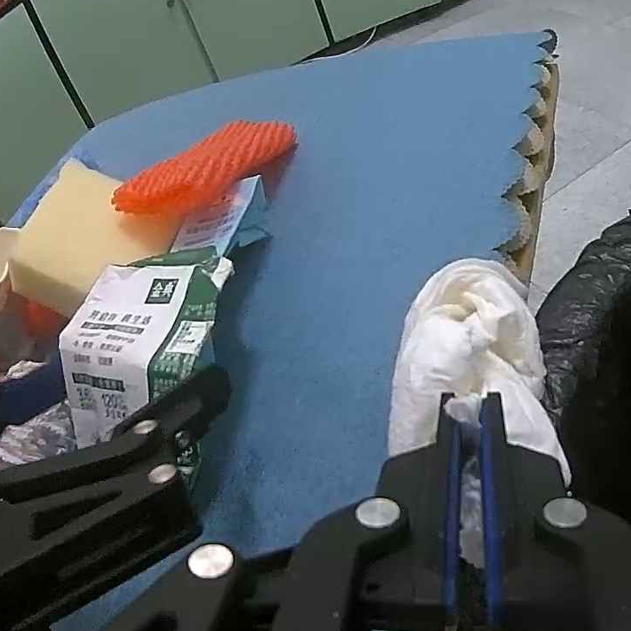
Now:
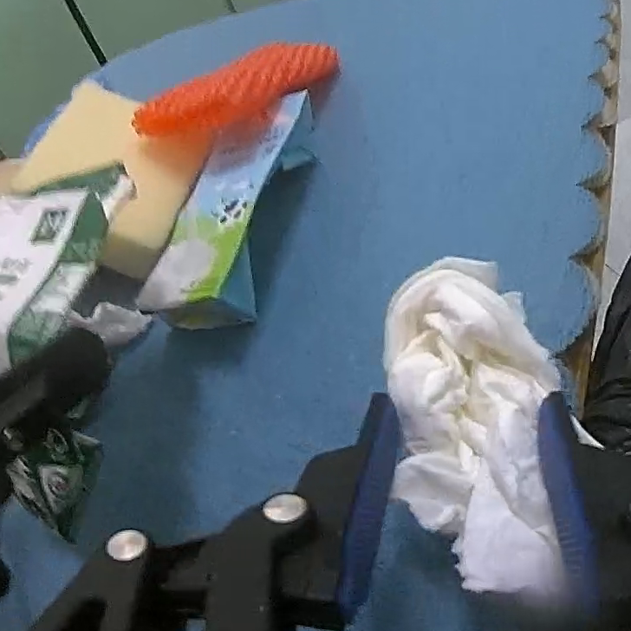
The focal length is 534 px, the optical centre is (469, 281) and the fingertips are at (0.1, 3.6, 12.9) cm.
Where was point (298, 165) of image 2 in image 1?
[253, 242]
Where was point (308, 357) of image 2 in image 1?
[262, 408]
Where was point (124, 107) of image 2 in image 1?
[105, 185]
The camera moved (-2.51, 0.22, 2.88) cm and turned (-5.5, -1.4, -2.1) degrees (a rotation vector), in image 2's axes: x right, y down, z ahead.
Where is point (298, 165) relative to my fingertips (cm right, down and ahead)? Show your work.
Same point in image 1: (253, 242)
Lens distortion: too large to triangulate
Depth ≈ 25.2 cm
Right of the camera ≈ -8.5 cm
Down from the camera ≈ -5.8 cm
From the fingertips = (right, down, depth) - fingertips = (-8.5, -5.8, 25.2) - (0.1, 3.6, 12.9) = (-8.6, -9.4, 12.3) cm
Is that point where the fingertips would close? no
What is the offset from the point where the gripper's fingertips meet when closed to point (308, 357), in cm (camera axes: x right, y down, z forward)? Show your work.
Same point in image 1: (262, 408)
Lens distortion: too large to triangulate
Depth ≈ 18.3 cm
Right of the camera ≈ -5.7 cm
Down from the camera ≈ 2.7 cm
From the fingertips = (right, down, depth) - fingertips = (-5.7, 2.7, 18.3) - (0.1, 3.6, 12.9) = (-5.8, -0.9, 5.4) cm
Is that point where the fingertips would close? no
